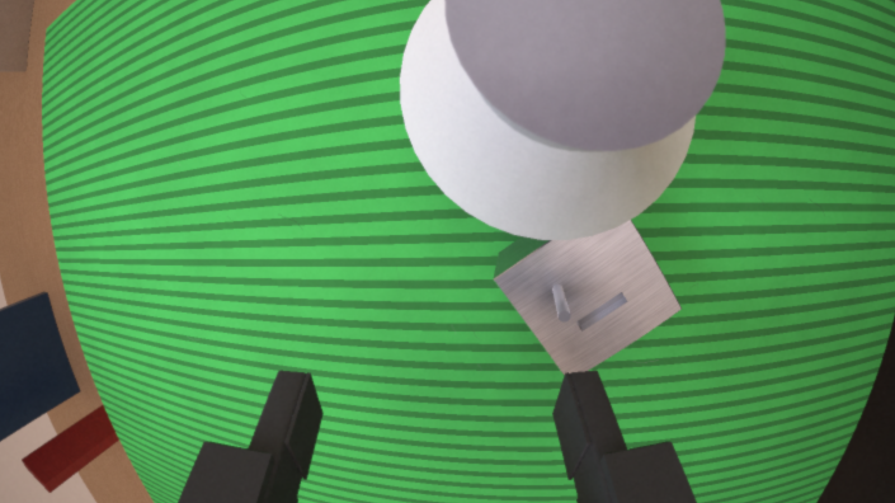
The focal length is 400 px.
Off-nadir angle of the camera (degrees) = 17
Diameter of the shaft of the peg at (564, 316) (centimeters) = 0.4
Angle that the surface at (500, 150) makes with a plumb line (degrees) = 34
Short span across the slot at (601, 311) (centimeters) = 0.5
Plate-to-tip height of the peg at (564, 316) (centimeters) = 2.8
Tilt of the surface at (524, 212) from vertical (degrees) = 34
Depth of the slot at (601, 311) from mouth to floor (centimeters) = 0.6
